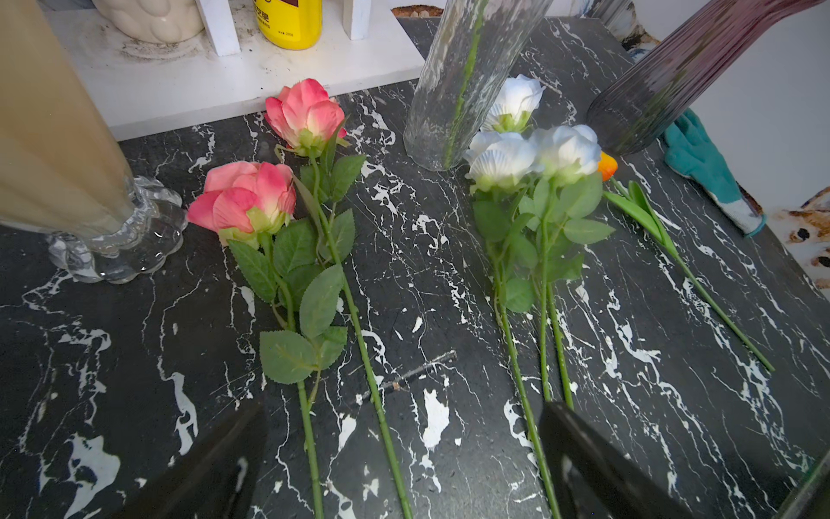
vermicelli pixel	vermicelli not visible
the white fabric roses located at (497,162) observed depth (metres)	0.307
